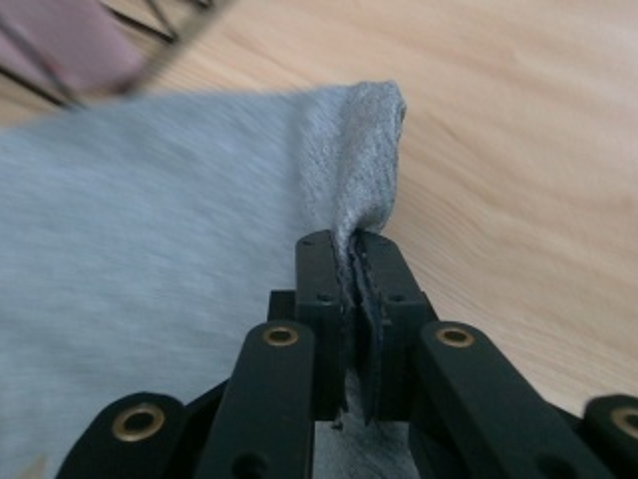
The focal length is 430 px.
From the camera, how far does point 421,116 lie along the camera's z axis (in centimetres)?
21.2

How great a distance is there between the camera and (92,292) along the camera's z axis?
17.5 cm

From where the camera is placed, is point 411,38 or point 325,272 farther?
point 411,38

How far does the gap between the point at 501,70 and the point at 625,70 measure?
63 millimetres

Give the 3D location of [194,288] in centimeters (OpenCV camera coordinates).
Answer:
(-5.1, 2.0, 17.6)

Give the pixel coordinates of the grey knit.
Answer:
[363,170]

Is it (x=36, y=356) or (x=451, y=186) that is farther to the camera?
(x=451, y=186)

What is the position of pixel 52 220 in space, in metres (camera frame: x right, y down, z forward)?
(-0.118, -0.008, 0.188)

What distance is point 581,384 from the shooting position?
0.533 feet

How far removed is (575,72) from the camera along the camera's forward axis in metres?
0.23

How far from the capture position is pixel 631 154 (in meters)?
0.20

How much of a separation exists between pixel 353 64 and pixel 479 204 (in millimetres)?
98

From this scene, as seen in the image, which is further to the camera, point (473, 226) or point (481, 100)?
point (481, 100)

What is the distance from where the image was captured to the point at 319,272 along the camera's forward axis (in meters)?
0.09

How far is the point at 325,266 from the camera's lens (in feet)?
0.30

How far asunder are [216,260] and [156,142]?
0.228 feet

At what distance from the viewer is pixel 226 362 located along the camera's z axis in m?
0.16
